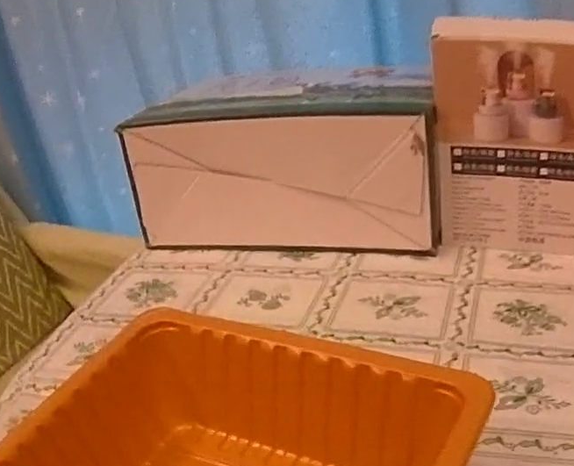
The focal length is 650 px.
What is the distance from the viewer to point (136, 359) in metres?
0.368

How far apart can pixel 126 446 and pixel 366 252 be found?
0.279 metres

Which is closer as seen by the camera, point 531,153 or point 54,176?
point 531,153

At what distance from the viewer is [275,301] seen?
0.502 m

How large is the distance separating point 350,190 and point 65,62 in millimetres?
839

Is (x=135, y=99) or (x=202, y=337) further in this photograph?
(x=135, y=99)

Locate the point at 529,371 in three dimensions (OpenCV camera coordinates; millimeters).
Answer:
(153, 81, 387)

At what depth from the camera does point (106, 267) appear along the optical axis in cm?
111.6

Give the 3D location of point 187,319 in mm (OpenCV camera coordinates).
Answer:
(-58, 49, 375)

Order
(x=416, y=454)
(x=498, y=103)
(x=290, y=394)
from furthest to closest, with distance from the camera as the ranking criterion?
(x=498, y=103)
(x=290, y=394)
(x=416, y=454)

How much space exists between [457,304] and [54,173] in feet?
3.436

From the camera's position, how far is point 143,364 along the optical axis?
37.2cm

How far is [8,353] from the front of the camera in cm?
108.1

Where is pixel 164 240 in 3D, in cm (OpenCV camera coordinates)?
(-11.3, 0.5, 60.8)

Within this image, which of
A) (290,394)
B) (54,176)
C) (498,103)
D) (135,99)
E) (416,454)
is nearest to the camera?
(416,454)

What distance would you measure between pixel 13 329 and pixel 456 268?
86.7 cm

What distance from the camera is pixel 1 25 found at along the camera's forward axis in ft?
4.037

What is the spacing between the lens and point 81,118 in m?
1.213

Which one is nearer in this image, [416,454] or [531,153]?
[416,454]

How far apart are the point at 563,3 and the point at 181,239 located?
0.515 metres

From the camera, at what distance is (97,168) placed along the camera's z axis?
1.251 m

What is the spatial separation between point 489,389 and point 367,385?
63 mm

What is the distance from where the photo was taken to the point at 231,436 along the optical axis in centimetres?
37.0
